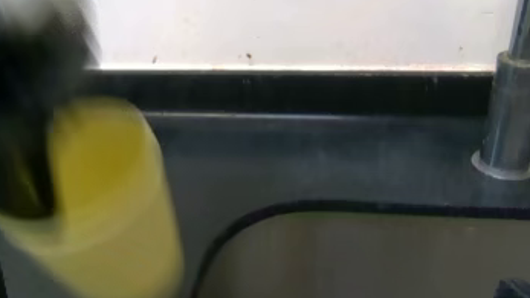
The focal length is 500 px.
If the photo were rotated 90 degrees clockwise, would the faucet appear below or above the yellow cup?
below
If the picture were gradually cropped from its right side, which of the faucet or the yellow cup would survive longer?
the yellow cup
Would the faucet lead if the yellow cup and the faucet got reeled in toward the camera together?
no
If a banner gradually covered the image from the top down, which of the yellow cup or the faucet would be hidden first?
the faucet
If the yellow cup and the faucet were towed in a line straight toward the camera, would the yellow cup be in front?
yes
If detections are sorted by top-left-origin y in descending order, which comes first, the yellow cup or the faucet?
the yellow cup
